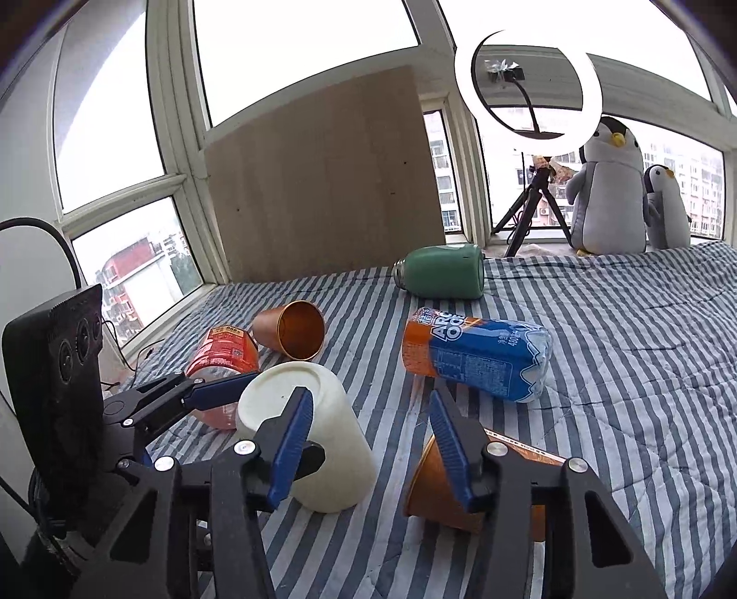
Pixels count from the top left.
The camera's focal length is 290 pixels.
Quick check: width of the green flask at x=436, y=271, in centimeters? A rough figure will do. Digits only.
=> 7
